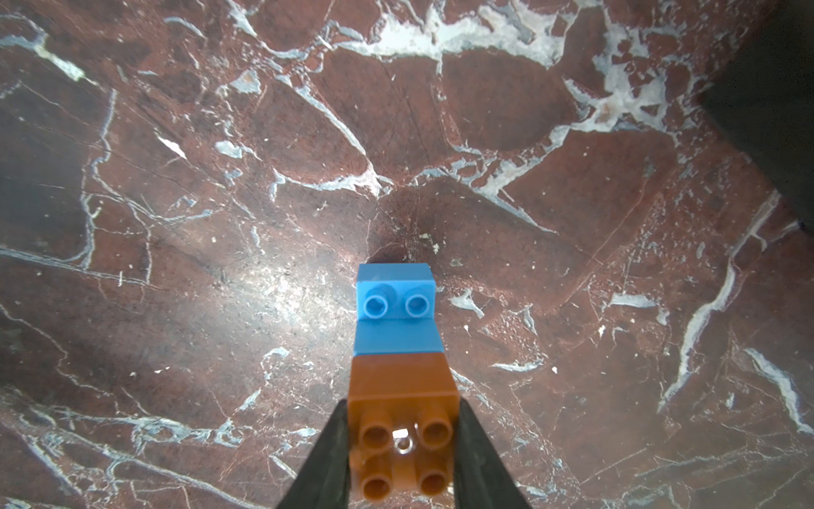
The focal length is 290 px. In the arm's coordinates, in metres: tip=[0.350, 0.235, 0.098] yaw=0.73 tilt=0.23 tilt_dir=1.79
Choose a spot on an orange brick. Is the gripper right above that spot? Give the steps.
Orange brick: at (399, 383)
Going straight down, the gripper lands at: (402, 413)
Error right in the image: about -0.002 m
Error up in the image: about 0.018 m
Image right, in the arm's axes = (cos(yaw), sin(yaw)) = (cos(0.73), sin(0.73)) = (0.745, 0.667)
Image up, in the arm's axes = (-sin(yaw), cos(yaw)) = (-0.667, 0.745)
Move = error right * image right + error up * image up = -0.002 * (0.745, 0.667) + 0.018 * (-0.667, 0.745) = (-0.013, 0.012) m
Target = tip + move = (0.350, 0.235) + (-0.013, 0.012) = (0.337, 0.247) m
Distance to move = sqrt((-0.013)^2 + 0.012^2) = 0.018 m
Lined up (within 0.02 m)? 0.018 < 0.02, so yes
